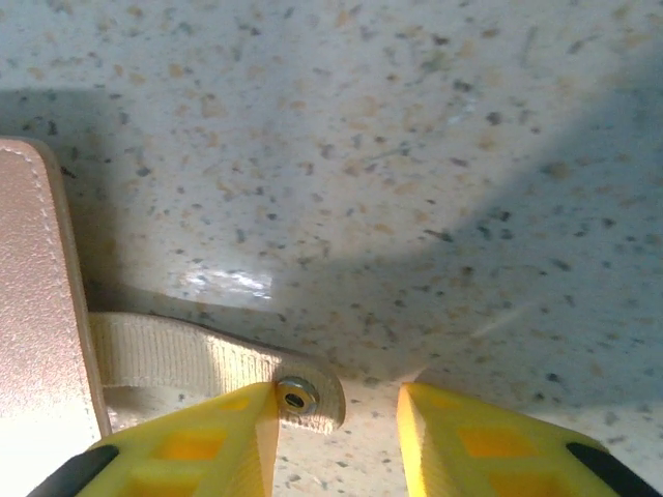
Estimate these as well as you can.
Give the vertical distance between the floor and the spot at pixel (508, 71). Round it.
Approximately 0 inches.

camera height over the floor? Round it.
Approximately 3 inches.

